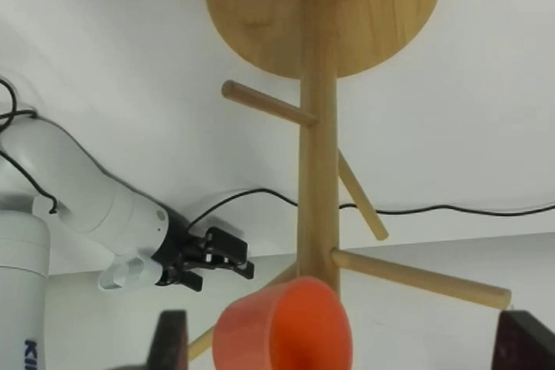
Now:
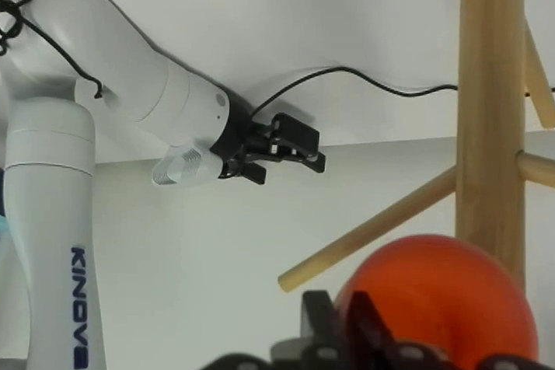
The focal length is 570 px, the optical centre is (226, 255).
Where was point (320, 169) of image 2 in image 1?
[250, 275]
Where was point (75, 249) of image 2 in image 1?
[28, 342]
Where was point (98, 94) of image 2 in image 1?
[53, 210]
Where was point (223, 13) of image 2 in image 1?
[162, 145]
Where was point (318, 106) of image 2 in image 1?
[245, 221]
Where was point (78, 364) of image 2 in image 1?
out of view
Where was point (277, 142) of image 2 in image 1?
[210, 252]
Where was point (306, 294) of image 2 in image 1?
moved
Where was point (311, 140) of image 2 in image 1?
[240, 250]
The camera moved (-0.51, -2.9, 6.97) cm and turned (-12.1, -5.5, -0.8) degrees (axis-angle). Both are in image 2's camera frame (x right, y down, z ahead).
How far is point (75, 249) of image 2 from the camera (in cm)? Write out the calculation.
In image 1: (28, 342)
Lens distortion: small
Corrected for the turn = (28, 342) rotated by (12.1, 5.5, 0.8) degrees = (89, 218)
Shift in y = 218 - 249 = -31 px
Pixels from centre = 218 - 255 = -37 px
Depth = (focal length · move down - pixels from centre · move ahead) / shift = (570 · (-2.9) - (-37) · 6.97) / (-31) = (-1653 - (-257.89)) / (-31) = -1395.11 / (-31) = 45.0 cm
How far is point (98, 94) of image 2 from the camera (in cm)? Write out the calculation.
In image 1: (53, 210)
Lens distortion: small
Corrected for the turn = (53, 210) rotated by (12.1, 5.5, 0.8) degrees = (107, 85)
Shift in x = 107 - 98 = 9 px, too small to triangulate
Estimated depth ≈ 52.3 cm
